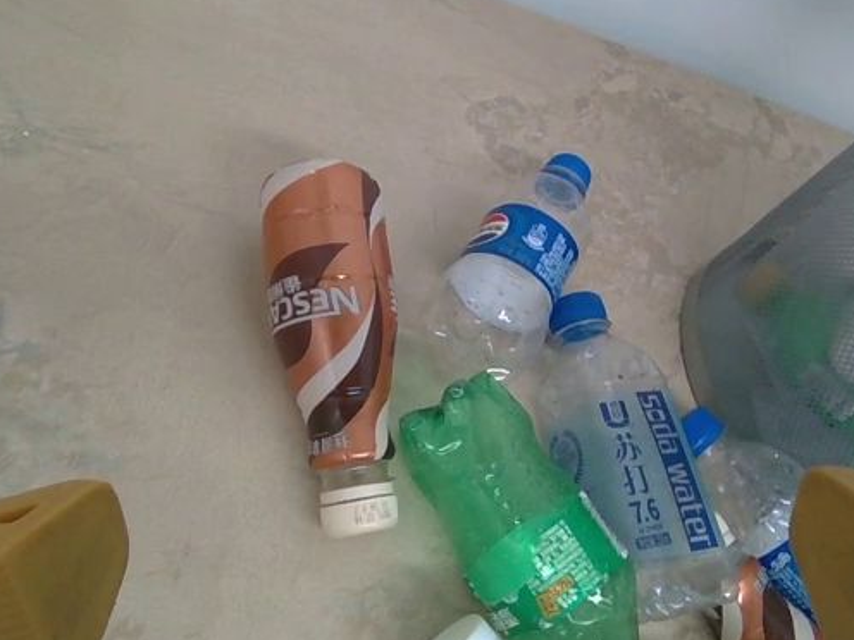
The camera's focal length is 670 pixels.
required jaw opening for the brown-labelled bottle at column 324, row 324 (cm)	5.0
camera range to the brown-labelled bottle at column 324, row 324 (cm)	28.2
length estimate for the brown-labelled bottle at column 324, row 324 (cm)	16.1
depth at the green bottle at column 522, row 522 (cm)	26.7
